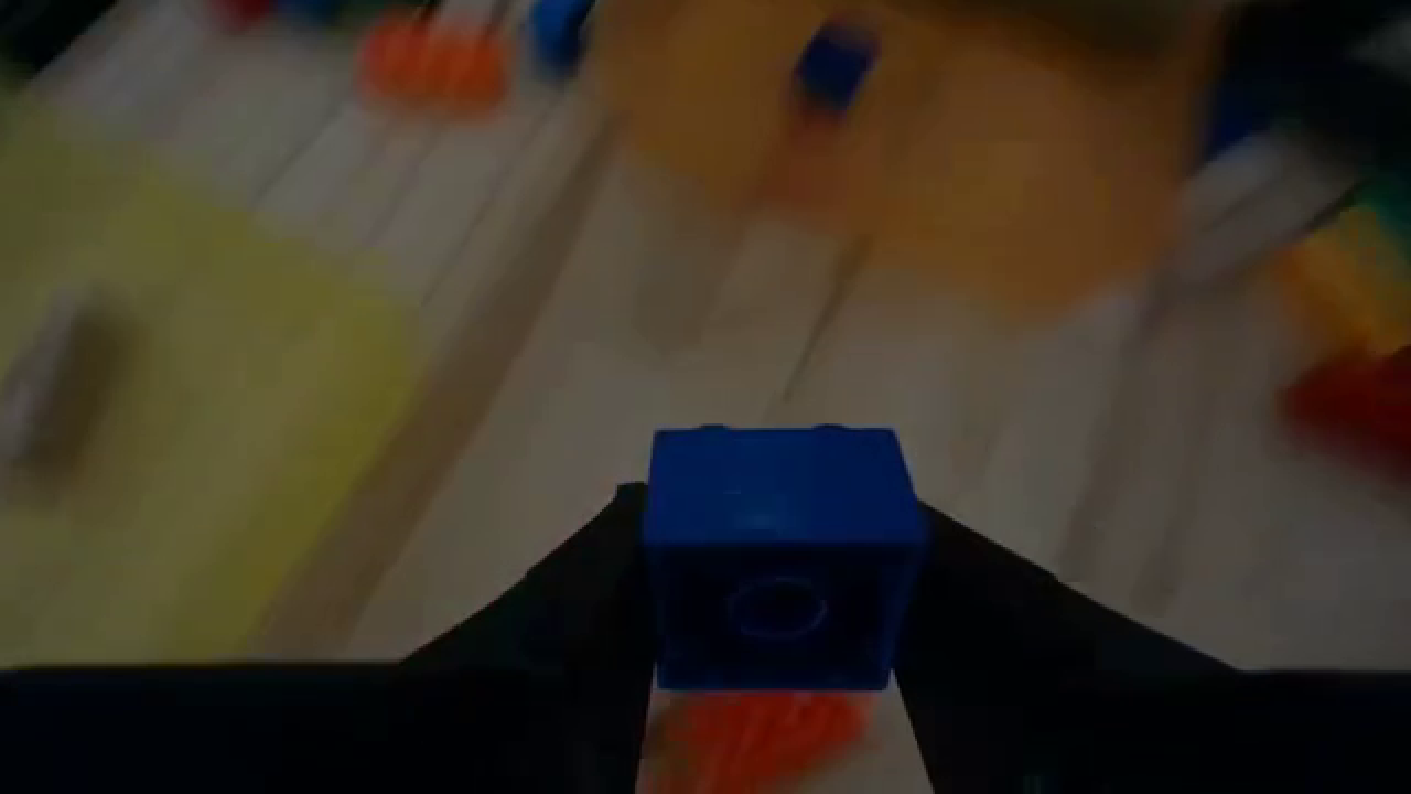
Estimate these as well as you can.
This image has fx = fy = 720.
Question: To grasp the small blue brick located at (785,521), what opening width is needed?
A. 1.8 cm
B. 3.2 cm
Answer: B. 3.2 cm

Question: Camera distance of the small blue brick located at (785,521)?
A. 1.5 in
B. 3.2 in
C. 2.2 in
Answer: B. 3.2 in

